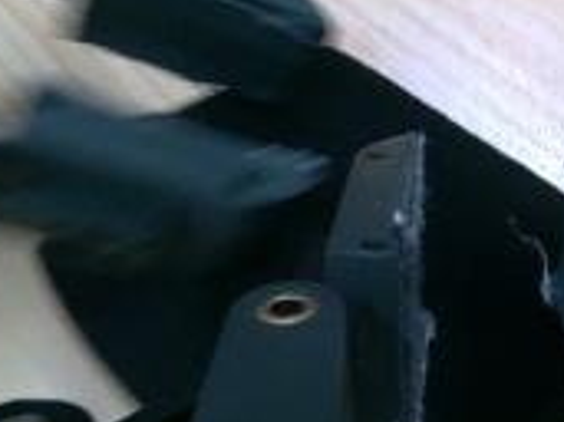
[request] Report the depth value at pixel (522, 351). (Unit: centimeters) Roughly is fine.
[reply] The estimated depth of pixel (522, 351) from the camera is 12 centimeters.
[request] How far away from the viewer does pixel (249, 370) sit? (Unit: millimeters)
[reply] Along the camera's viewing axis, pixel (249, 370) is 62 millimeters out.
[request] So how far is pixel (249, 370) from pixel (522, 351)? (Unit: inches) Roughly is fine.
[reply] Going straight from pixel (249, 370) to pixel (522, 351) covers 3 inches.
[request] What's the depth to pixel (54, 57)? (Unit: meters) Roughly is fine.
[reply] In this image, the depth of pixel (54, 57) is roughly 0.21 meters.
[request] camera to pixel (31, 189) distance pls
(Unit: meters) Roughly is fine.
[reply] From the viewpoint of this photo, pixel (31, 189) is 0.11 meters away.
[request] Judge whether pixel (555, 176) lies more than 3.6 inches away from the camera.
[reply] Yes
